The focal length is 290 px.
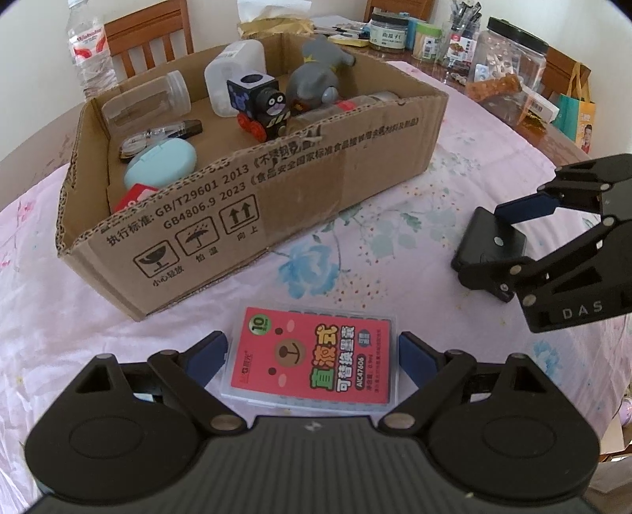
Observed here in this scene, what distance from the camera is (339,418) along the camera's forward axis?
0.200 feet

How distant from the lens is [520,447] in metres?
0.04

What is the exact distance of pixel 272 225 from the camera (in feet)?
0.54

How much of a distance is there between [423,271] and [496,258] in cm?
5.4

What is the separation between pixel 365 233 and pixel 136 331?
160 millimetres

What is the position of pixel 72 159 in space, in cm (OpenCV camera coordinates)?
(-16.2, -7.1, 13.9)

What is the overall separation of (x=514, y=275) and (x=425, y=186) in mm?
119

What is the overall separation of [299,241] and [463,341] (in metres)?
0.12

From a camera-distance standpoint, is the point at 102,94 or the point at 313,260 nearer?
the point at 313,260

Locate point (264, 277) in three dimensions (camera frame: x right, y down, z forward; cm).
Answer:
(-2.9, 0.7, 17.5)

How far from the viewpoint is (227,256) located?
161 millimetres

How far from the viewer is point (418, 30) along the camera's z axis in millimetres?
382

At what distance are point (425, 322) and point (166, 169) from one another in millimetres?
196

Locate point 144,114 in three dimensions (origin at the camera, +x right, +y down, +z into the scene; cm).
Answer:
(-17.1, -15.4, 23.6)

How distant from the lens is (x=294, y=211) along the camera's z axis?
167 mm

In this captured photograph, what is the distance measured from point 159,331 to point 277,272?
3.17 inches

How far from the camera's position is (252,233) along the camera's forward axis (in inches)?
6.30

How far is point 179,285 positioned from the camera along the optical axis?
0.504 feet

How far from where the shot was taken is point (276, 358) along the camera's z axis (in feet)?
0.45

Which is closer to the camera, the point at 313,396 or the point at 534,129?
the point at 313,396

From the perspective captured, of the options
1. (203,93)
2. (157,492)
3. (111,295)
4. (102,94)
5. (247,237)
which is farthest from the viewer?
(203,93)

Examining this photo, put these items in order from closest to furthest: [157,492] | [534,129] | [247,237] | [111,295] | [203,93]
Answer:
[157,492] < [111,295] < [247,237] < [203,93] < [534,129]

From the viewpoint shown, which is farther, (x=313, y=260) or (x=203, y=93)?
(x=203, y=93)
